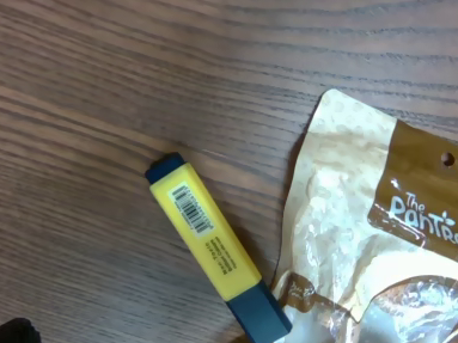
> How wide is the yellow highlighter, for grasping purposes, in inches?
The physical width of the yellow highlighter comes out to 1.0 inches.
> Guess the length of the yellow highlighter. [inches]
The overall length of the yellow highlighter works out to 4.6 inches.
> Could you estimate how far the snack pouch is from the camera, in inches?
Along the camera's viewing axis, the snack pouch is 7.9 inches out.
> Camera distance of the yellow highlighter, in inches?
Judging by eye, the yellow highlighter is 8.1 inches from the camera.
